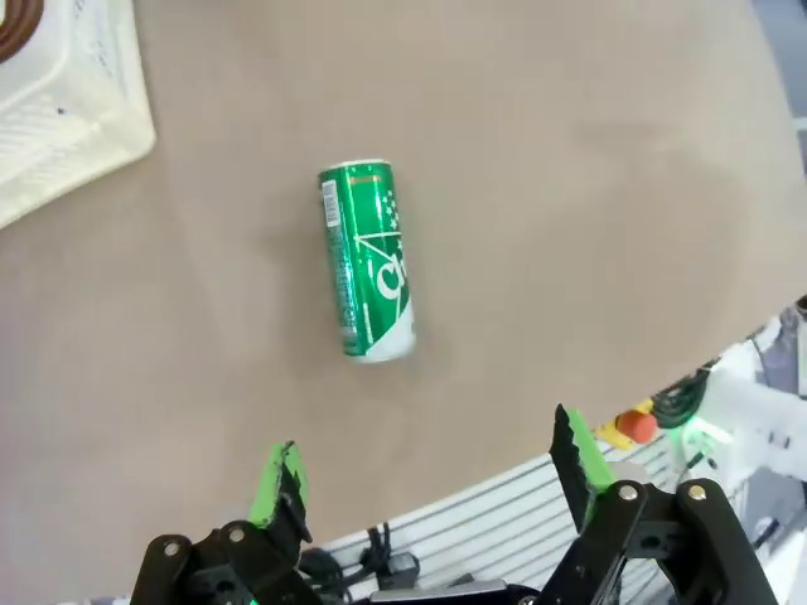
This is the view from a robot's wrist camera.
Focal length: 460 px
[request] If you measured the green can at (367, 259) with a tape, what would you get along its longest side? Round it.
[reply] 5 inches
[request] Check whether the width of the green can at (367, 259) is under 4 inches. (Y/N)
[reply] Y
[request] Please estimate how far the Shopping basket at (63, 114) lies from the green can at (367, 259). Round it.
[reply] 8 inches
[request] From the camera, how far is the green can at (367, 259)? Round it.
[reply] 12 inches
